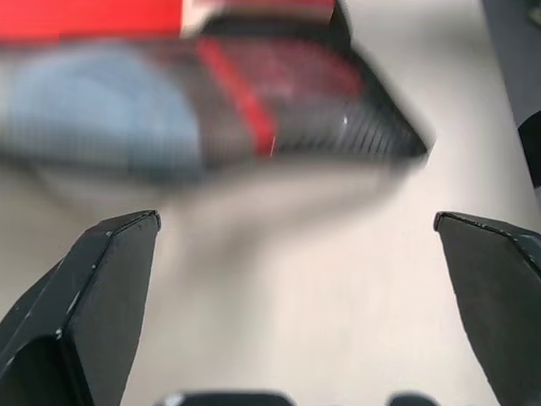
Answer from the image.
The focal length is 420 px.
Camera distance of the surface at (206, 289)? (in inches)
approx. 7.1 inches

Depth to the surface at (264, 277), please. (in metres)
approx. 0.186 metres

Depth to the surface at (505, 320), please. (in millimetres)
approx. 77 millimetres

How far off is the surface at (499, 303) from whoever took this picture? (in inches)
approx. 3.1 inches

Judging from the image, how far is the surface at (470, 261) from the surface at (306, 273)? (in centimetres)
approx. 10.4 centimetres

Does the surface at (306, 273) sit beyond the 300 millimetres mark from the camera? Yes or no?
no

